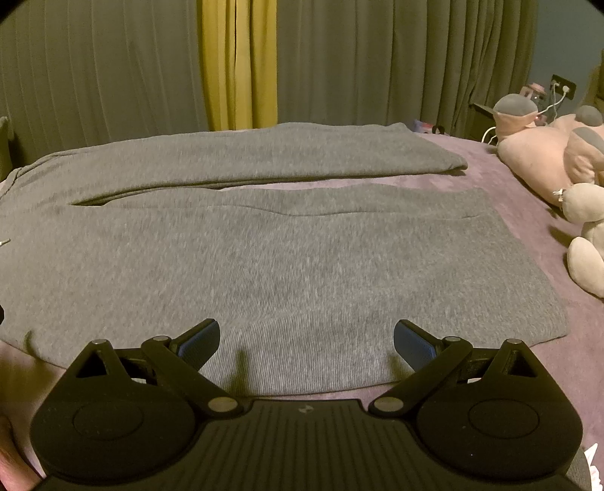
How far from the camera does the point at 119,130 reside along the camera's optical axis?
3.279ft

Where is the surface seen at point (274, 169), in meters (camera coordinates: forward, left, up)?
(0.341, 0.044, 0.112)

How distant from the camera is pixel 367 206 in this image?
28.8cm

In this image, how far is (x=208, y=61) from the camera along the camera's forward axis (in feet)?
2.98

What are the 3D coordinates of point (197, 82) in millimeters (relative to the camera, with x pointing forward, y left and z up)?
(948, 468, 738)

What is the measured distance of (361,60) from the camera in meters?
0.98

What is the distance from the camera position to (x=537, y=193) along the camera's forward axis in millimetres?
438

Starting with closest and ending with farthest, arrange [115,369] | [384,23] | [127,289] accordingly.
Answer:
1. [115,369]
2. [127,289]
3. [384,23]

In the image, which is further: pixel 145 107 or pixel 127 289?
pixel 145 107

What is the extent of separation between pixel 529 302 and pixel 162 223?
1.251 ft

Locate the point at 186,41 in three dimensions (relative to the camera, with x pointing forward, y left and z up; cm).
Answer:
(80.6, 49.8, 88.0)

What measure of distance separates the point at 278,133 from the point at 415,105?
1.03 metres

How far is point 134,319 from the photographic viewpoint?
18.2cm

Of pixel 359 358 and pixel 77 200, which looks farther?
pixel 77 200

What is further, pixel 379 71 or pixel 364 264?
pixel 379 71

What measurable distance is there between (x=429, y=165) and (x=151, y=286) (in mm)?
390

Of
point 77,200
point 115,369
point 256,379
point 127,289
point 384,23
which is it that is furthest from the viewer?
point 384,23

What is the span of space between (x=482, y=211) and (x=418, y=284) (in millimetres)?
188

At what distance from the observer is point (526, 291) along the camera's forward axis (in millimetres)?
226

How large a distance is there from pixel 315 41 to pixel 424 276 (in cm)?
114.9

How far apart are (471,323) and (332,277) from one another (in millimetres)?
125

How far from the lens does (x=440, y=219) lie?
0.30 metres

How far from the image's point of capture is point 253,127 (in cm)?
115.9
